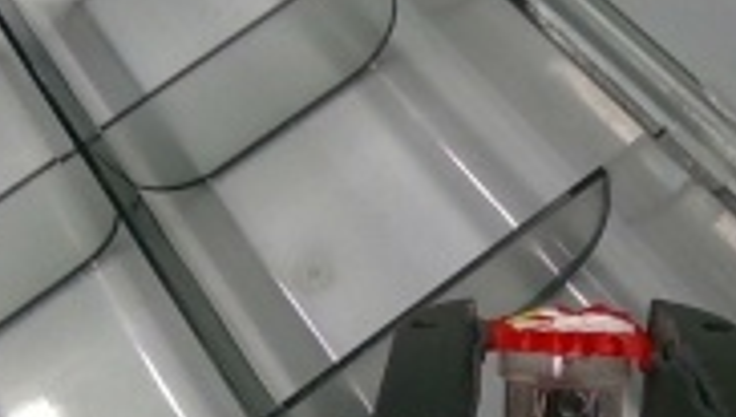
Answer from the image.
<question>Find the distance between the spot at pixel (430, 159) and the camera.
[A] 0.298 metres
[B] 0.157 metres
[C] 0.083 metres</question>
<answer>[B]</answer>
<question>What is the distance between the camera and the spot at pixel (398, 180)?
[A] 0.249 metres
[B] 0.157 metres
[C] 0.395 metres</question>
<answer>[B]</answer>
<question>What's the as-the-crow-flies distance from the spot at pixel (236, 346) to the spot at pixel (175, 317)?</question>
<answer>0.014 metres</answer>
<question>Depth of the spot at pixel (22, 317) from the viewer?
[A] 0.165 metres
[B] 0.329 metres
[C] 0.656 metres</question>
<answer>[A]</answer>
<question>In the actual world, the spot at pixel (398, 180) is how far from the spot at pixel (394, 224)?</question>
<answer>0.009 metres</answer>
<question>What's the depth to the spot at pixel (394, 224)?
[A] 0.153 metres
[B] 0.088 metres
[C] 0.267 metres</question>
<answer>[A]</answer>
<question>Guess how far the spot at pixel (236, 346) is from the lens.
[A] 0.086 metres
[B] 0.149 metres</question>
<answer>[B]</answer>
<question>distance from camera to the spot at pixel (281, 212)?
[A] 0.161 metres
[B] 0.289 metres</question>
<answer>[A]</answer>
